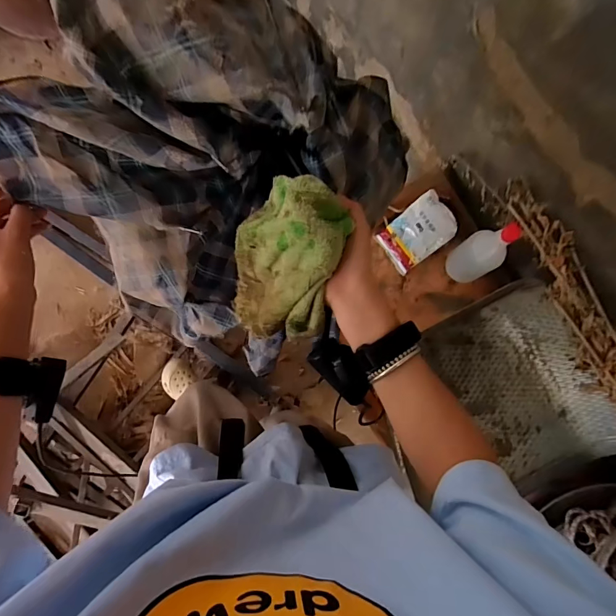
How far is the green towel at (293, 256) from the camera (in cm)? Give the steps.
Edge pixels: (310, 175), (258, 337)
True size ~ 18.4 cm
Size in the image = sqrt((310 - 258)**2 + (337 - 175)**2) = 170 px
Focal length ~ 400 px
Distance from the camera = focal length * true size / size in the image = 400 * 18.4 / 170 = 43.3 cm
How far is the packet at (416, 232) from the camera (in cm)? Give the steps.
Edge pixels: (386, 255), (449, 208)
True size ~ 18.2 cm
Size in the image = sqrt((449 - 386)**2 + (255 - 208)**2) = 79 px
Distance from the camera = focal length * true size / size in the image = 400 * 18.2 / 79 = 92.2 cm
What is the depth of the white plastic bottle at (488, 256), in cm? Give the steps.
Edge pixels: (447, 275), (520, 226)
True size ~ 18.9 cm
Size in the image = sqrt((520 - 447)**2 + (275 - 226)**2) = 88 px
Distance from the camera = focal length * true size / size in the image = 400 * 18.9 / 88 = 85.9 cm
